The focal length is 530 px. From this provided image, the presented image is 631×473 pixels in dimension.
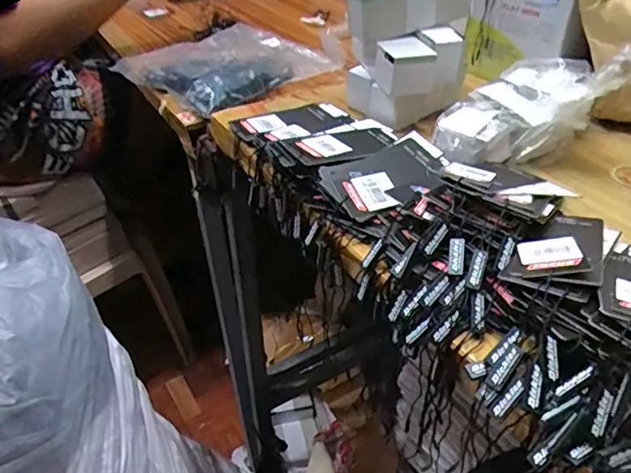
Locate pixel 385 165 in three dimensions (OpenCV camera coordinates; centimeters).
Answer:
(5.9, -5.9, 44.4)

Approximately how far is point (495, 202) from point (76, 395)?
37.8 centimetres

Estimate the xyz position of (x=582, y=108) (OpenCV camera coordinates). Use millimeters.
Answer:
(231, -111, 459)

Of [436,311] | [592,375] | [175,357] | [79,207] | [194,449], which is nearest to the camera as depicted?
[592,375]

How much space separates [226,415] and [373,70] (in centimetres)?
95.9

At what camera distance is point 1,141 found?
91.4 centimetres

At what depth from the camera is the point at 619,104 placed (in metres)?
0.532

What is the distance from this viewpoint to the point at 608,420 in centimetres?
26.5

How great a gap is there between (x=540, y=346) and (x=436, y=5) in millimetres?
380

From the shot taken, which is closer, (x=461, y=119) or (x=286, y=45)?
(x=461, y=119)

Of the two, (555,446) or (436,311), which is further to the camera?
(436,311)

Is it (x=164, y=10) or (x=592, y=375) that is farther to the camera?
(x=164, y=10)

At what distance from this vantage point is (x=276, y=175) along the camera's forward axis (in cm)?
47.7

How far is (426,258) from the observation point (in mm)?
362

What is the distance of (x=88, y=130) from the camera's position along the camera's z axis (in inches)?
39.76

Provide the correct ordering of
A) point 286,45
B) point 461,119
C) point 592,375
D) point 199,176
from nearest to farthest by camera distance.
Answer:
point 592,375 < point 461,119 < point 199,176 < point 286,45

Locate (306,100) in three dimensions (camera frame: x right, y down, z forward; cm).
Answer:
(-1.0, -15.9, 61.9)

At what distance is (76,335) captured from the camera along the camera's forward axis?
48.4 centimetres

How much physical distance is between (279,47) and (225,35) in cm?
9.2

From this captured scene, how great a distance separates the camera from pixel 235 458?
1181mm

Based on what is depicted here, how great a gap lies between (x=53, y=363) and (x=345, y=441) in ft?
2.298

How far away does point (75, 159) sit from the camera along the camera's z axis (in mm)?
988

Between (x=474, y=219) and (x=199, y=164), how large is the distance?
37.8 cm
